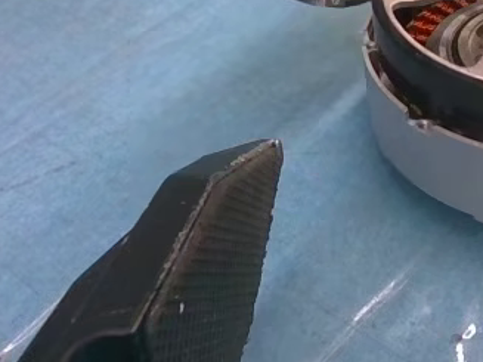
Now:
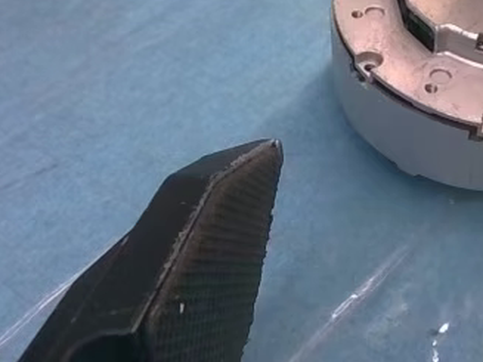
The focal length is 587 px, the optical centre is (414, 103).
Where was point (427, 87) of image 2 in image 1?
moved
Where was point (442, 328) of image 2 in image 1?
[466, 333]
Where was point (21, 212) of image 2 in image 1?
[39, 209]
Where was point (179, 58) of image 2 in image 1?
[198, 55]
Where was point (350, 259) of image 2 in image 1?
[372, 261]
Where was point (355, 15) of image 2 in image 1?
moved
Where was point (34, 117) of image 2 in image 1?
[53, 114]
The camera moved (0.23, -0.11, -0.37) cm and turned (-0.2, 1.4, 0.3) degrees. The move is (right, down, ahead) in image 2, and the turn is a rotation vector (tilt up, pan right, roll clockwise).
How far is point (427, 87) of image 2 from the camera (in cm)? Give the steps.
In image 1: it moved, so can't triangulate
Depth by eye ≈ 14.0 cm
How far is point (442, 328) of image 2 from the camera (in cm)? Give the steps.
In image 1: (466, 333)
Lens distortion: small
Corrected for the turn = (466, 333) rotated by (0.2, -1.4, -0.3) degrees = (453, 330)
Shift in x = 453 - 442 = 11 px
Pixels from centre = 453 - 414 = 39 px
Depth = (focal length · move right - pixels from centre · move ahead) / shift = (587 · 0.23 - 39 · (-0.37)) / 11 = (135.01 - (-14.43)) / 11 = 149.44 / 11 = 13.6 cm
